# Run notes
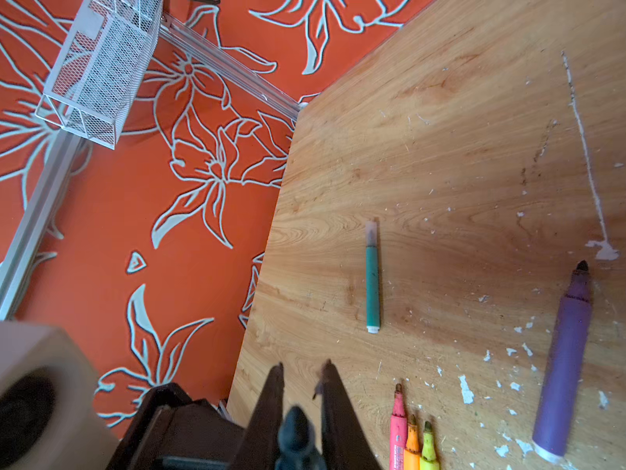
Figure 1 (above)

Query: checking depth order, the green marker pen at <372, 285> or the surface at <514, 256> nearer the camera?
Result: The surface at <514, 256>
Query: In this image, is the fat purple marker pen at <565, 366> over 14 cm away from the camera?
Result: Yes
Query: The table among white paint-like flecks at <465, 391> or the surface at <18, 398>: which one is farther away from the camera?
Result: The table among white paint-like flecks at <465, 391>
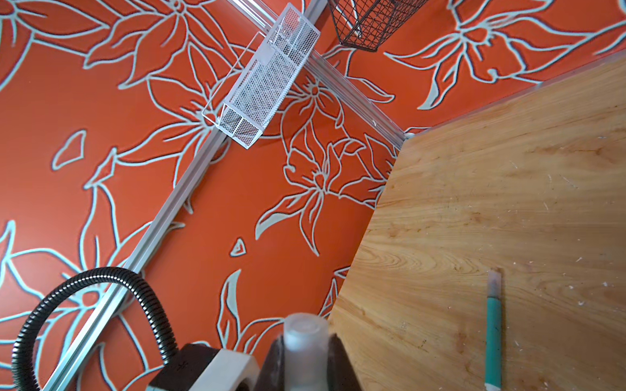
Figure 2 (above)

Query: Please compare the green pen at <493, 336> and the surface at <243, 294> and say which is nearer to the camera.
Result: The green pen at <493, 336>
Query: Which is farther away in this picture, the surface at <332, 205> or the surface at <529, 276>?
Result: The surface at <332, 205>
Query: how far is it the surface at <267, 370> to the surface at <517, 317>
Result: 37.0 cm
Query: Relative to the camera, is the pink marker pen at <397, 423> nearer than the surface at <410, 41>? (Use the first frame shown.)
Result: Yes
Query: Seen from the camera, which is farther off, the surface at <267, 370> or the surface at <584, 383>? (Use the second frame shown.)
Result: The surface at <584, 383>
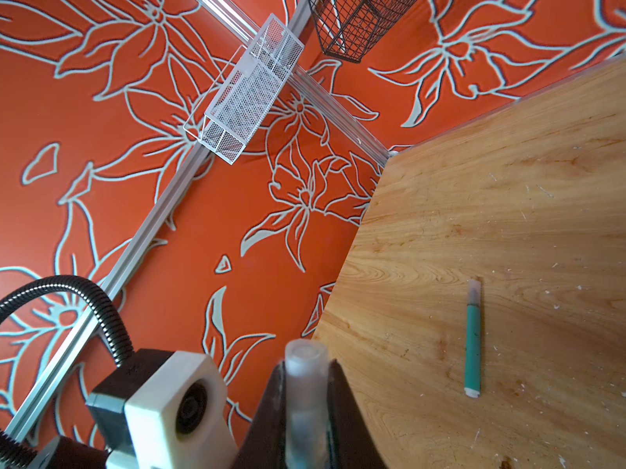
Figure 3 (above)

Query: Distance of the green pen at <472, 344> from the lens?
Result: 32.3 cm
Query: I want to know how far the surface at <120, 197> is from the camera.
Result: 51.3 cm
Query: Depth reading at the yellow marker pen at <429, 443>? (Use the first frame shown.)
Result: 23.5 cm
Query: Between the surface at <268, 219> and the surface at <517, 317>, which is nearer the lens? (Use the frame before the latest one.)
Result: The surface at <517, 317>
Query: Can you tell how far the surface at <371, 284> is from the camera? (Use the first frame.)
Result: 33.1 cm
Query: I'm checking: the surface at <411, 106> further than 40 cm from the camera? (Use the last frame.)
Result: Yes
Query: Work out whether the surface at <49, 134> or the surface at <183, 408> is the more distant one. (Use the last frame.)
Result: The surface at <49, 134>
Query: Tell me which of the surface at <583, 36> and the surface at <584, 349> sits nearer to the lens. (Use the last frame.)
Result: The surface at <584, 349>
